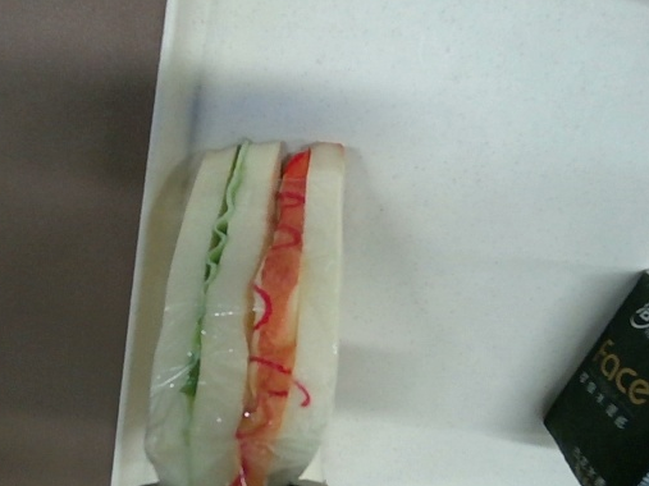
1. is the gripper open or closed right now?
can't tell, since the gripper's fingers aren't clearly visible in this view.
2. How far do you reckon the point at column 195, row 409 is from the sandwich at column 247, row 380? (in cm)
1.4 centimetres
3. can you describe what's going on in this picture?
a sandwich in clear plastic wrap is sitting on a white surface, with green and red layers showing between the white bread. part of a dark package with gold lettering shows at the right edge. there's a plain brownish-grey area beyond the white surface on the left.
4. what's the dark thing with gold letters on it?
it's a dark package, partly out of view, with "face" printed on it.
